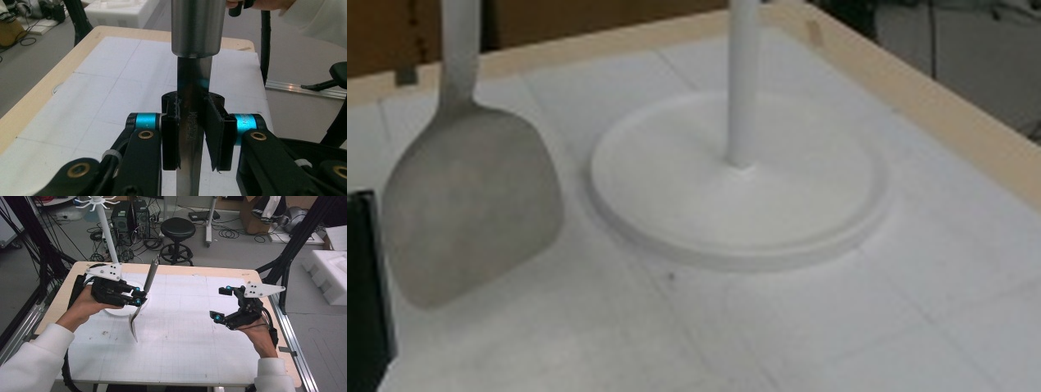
[request] Going by depth from the camera, is the stand at (739, 169) the nearer one relative to the spatula at (468, 189)? (yes/no)
[reply] No.
[request] Work out which of the point at (957, 77) and the point at (1008, 169) is closer to the camera.
[reply] The point at (1008, 169).
[request] For this photo, is the point at (532, 49) or the point at (658, 182) closer to the camera?
[reply] The point at (658, 182).
[request] What is the depth value of the point at (671, 325)?
[reply] About 0.404 meters.
[request] Find the depth of the point at (665, 15).
[reply] About 2.178 meters.
